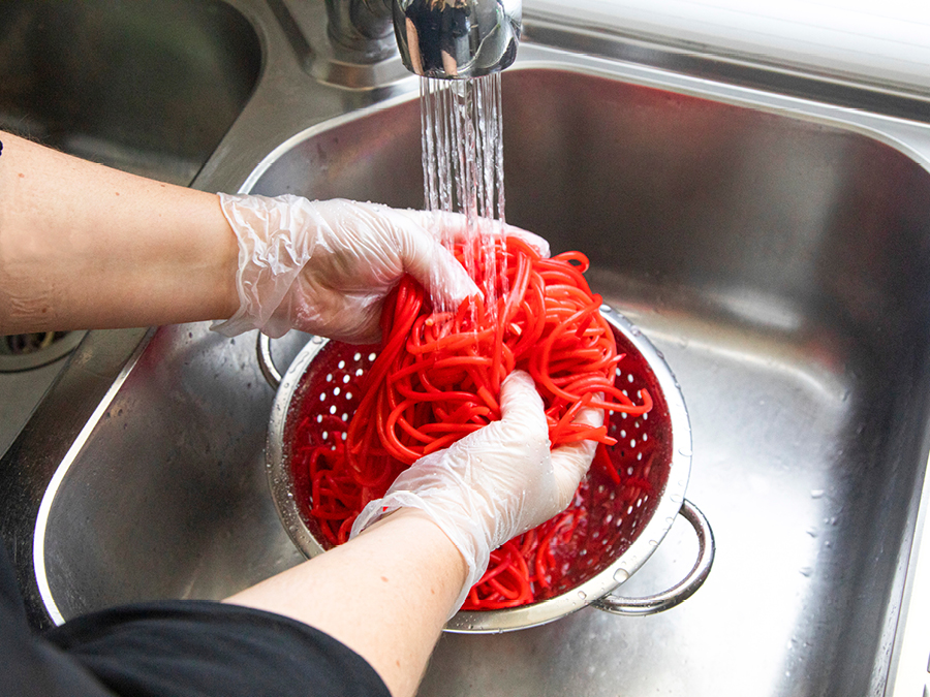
Q: Report the point-to-point distance between the red colander at column 596, row 498 and the colander handle at column 678, row 589. Answer in inches.
A: 4 inches
Q: Along the viewing direction, how far away is the colander handle at column 678, row 589, in inches?
A: 21 inches
Q: At what distance from the camera does the red colander at column 596, row 498 appear, in inches?
A: 24 inches
Q: Is the gap between the camera and the clear plastic glove at column 334, row 264 smaller than 45 inches? (yes/no)
A: yes
Q: Can you see whether pixel column 224, row 65 or pixel column 314, row 231 is farther from the camera?
A: pixel column 224, row 65
